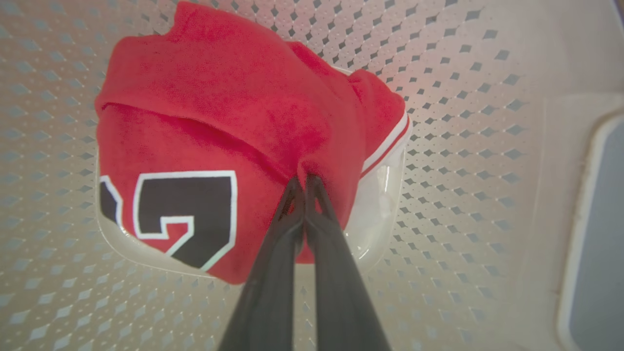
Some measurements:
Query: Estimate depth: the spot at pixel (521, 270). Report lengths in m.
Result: 0.117 m
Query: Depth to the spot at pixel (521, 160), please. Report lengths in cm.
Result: 12.4 cm
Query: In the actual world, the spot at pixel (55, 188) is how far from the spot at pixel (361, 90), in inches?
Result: 8.4 in
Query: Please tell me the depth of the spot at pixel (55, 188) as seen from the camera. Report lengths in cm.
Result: 14.8 cm
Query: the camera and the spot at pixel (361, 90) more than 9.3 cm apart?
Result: yes
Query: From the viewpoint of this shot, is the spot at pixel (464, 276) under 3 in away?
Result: no
